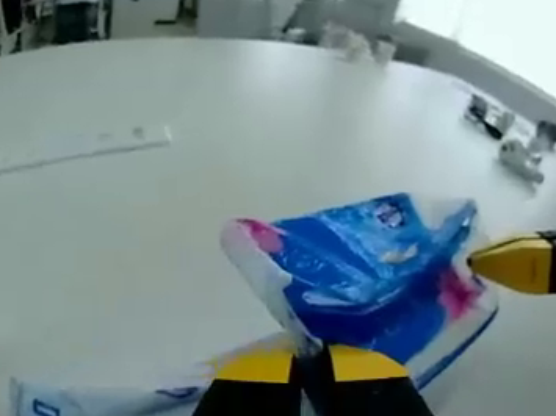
camera depth of the surface at (274, 69): 703 mm.
the surface at (121, 22) or the surface at (227, 274) farther away: The surface at (121, 22).
farther from viewpoint the surface at (115, 113) vs the surface at (140, 276): The surface at (115, 113).
depth of the surface at (345, 340): 115 mm.
camera depth of the surface at (426, 3): 1996 mm.
